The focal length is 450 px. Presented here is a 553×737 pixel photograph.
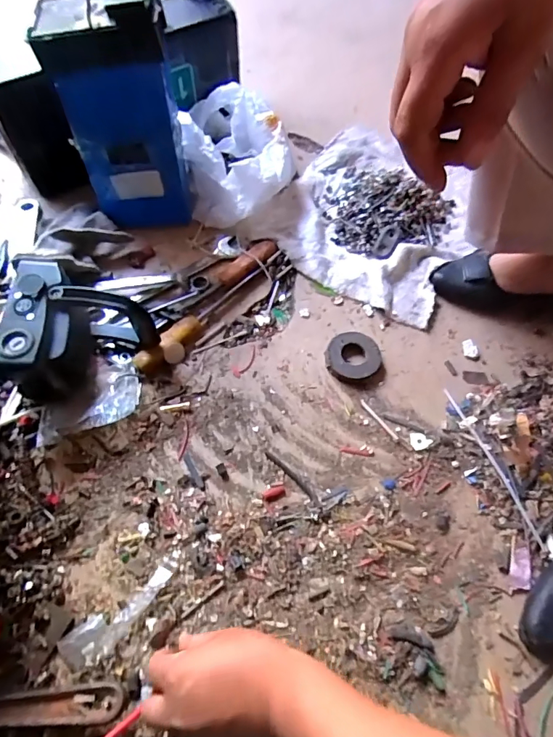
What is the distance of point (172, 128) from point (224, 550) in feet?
1.584

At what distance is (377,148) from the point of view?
75.0 centimetres

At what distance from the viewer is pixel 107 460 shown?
0.480 m

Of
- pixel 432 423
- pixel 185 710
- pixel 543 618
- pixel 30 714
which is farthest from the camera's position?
pixel 432 423

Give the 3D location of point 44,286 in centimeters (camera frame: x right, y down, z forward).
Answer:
(-23.6, -8.2, 46.4)

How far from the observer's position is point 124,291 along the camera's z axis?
579 millimetres

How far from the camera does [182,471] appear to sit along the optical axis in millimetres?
475

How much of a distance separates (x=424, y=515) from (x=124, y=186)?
53.4 cm

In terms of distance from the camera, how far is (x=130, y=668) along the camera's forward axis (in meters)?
0.388

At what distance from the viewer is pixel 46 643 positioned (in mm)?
395

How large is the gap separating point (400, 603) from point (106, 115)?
1.936ft

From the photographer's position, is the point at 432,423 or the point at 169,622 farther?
the point at 432,423

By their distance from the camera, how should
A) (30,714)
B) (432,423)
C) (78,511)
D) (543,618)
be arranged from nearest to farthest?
(30,714), (543,618), (78,511), (432,423)

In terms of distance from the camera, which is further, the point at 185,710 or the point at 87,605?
the point at 87,605

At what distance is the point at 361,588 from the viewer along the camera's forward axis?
419 millimetres

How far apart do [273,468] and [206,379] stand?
5.30 inches

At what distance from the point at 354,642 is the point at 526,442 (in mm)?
268

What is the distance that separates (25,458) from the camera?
0.470 meters

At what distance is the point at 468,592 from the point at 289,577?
0.571 ft

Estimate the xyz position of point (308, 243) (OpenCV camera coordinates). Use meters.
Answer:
(0.045, -0.173, 0.623)

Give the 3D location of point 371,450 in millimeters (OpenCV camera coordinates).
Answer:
(106, 93, 491)

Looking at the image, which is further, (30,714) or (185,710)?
(30,714)

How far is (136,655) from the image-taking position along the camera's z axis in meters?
0.393
